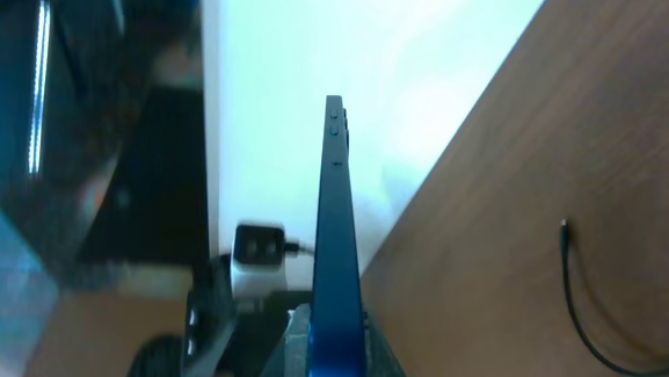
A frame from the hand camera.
Relative to the camera, is the point at 326,375 farther off than the point at 269,103? Return a boolean. False
Relative to the camera, is the point at 290,8 farther off than the point at 430,81? Return a boolean. False
Relative to the camera, is the point at 451,307 farther off than the point at 492,33? Return a boolean. True
Depth of the point at 392,37 from the viewer? Measure in inches. Tell me briefly. Approximately 18.5 inches.
